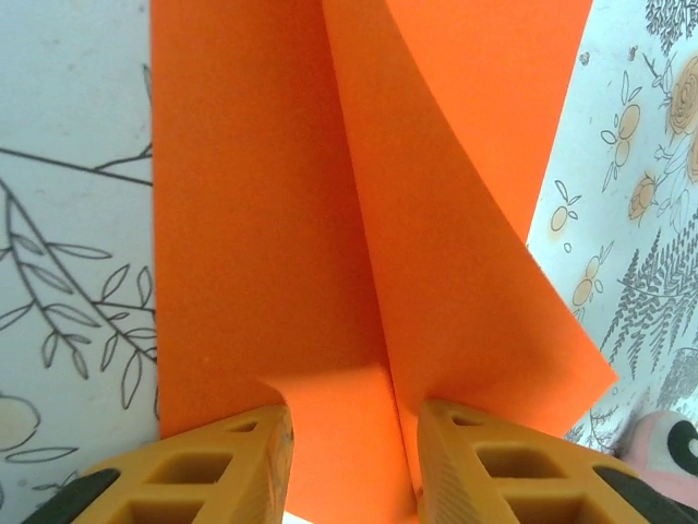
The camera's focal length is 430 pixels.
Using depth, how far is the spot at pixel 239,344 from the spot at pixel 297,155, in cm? Looks like 3.6 cm.
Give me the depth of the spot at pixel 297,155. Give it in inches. It's 3.0 in away.
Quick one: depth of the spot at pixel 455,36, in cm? Its depth is about 8.6 cm.
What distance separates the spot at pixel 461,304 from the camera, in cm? Maybe 8.7 cm.
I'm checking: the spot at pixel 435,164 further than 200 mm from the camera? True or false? false
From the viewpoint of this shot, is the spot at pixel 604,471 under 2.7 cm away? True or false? false
